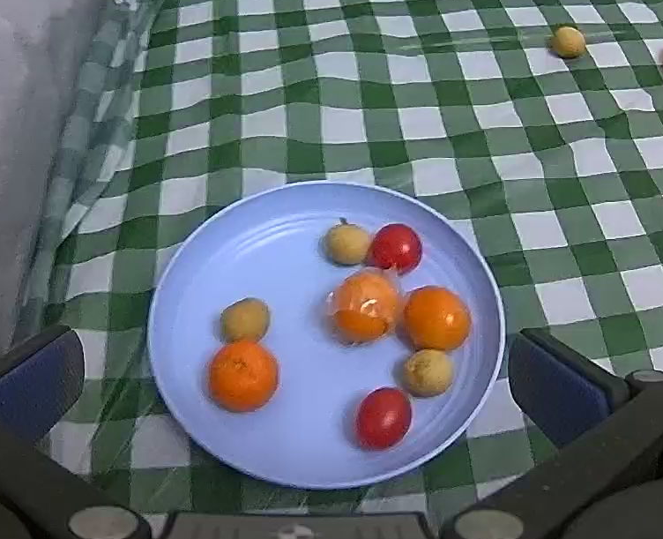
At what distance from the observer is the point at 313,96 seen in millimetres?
483

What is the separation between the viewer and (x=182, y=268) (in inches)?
15.13

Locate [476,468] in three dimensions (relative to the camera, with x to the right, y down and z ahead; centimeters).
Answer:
(7.8, 10.9, 33.6)

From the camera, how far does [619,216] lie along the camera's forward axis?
426 mm

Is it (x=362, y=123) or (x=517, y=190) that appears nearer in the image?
(x=517, y=190)

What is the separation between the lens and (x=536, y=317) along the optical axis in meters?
0.383

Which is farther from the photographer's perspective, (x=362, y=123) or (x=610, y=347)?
(x=362, y=123)

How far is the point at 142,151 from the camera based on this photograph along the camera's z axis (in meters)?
0.468

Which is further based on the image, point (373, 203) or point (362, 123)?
point (362, 123)

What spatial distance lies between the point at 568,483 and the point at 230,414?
29.5cm

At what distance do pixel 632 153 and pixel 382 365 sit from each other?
10.24 inches

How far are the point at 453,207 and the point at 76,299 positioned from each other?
25.2 centimetres

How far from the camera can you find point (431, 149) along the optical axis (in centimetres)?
46.9

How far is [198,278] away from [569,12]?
0.419 meters

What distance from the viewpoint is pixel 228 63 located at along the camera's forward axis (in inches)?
20.47

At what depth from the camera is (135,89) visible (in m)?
0.510

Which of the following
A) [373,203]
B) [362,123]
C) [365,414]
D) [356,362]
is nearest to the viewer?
[365,414]

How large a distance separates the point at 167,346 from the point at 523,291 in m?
0.214

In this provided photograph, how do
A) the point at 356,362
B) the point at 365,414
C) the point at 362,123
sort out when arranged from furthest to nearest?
the point at 362,123 > the point at 356,362 > the point at 365,414

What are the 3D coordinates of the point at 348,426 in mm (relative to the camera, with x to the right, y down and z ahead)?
(10, 85, 348)

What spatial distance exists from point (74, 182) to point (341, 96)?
8.26 inches

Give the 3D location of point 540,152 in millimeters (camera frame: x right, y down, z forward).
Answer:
(155, -83, 462)

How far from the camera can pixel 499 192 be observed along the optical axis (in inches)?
17.27
